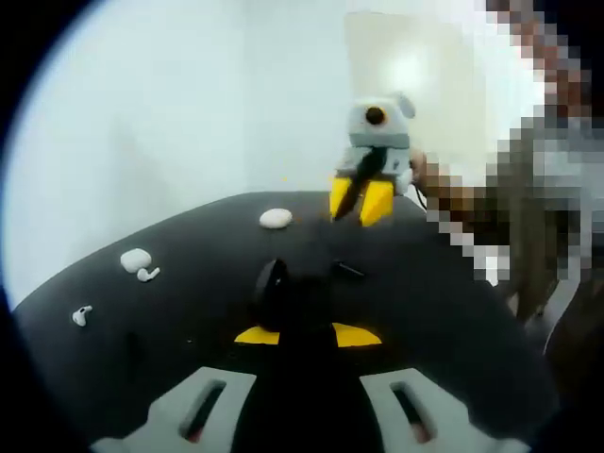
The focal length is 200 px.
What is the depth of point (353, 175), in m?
0.19
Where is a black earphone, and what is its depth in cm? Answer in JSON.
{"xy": [347, 270], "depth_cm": 19.2}
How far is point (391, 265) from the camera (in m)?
0.19
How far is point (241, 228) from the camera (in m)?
0.34
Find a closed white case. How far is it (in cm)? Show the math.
Position in the image: (276, 218)
Edges: (260, 218), (292, 218)
Size in the image = 292 − 260 = 32 px
Real size ≈ 5.7 cm
Distance from the camera = focal length × real size / size in the image = 200 × 5.7 / 32 = 35.6 cm
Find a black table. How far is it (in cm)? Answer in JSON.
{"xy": [453, 311], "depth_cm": 11.3}
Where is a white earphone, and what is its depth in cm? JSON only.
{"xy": [148, 275], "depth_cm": 17.6}
